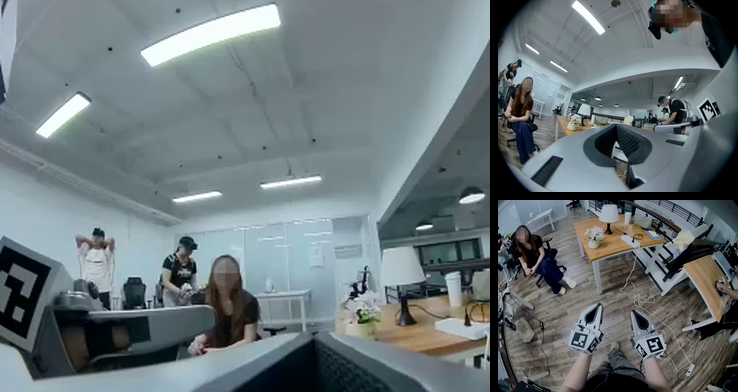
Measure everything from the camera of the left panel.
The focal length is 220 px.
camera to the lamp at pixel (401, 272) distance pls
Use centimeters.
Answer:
71.2 centimeters from the camera.
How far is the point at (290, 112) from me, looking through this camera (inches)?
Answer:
Its depth is about 143.2 inches.
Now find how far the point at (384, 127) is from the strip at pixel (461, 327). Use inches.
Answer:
Approximately 132.8 inches.
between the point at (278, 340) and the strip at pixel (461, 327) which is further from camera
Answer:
The strip at pixel (461, 327), by depth.
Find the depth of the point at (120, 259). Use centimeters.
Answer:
About 498.4 centimeters from the camera.
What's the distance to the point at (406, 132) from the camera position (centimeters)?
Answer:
Somewhere near 217.0 centimeters.
